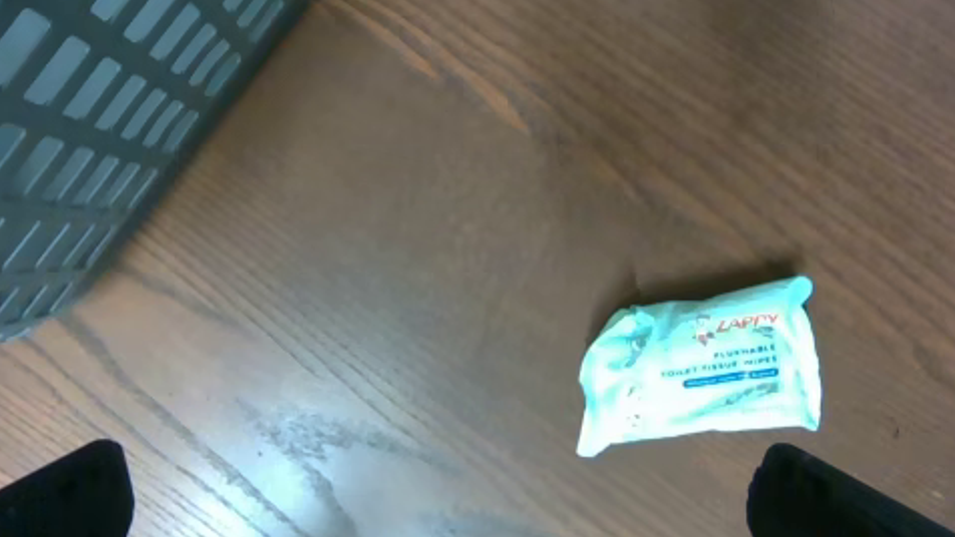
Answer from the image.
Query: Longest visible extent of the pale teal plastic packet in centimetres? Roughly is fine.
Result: 12 centimeters
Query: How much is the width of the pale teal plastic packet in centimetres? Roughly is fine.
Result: 7 centimeters
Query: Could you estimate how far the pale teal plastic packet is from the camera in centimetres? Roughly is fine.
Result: 34 centimeters
